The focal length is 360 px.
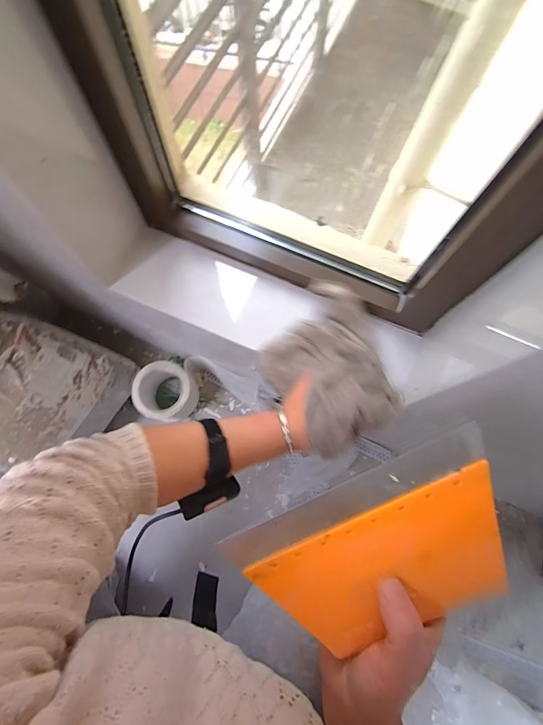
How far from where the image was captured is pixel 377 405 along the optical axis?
1.416 feet

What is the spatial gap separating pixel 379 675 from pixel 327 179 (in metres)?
1.762

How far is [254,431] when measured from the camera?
40.6 cm

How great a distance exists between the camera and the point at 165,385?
0.772m

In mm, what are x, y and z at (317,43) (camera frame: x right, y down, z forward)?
(220, -1537, 1711)

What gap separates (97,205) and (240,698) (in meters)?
0.512

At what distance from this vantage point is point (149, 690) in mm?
216

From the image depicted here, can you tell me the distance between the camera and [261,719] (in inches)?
9.91

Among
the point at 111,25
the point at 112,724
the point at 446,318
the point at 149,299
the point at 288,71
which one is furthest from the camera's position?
the point at 288,71

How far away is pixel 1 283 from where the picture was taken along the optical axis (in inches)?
22.96

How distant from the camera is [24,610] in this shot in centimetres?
17.8

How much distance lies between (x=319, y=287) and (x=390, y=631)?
0.394m

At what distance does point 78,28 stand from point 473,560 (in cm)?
50.7

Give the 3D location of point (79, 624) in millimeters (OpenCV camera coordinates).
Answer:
(-118, 160, 217)

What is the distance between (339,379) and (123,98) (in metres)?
0.378

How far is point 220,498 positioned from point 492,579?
0.270 metres

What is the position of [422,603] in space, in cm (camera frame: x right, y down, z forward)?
(10.1, 16.0, 23.6)

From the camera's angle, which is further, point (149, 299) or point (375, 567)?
point (149, 299)

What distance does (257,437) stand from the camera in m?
0.404

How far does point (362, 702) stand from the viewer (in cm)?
23.4

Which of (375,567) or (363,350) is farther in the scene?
(363,350)

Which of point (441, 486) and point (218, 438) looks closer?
point (441, 486)

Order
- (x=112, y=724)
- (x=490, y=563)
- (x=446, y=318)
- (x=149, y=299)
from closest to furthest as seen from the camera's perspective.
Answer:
(x=112, y=724)
(x=490, y=563)
(x=446, y=318)
(x=149, y=299)
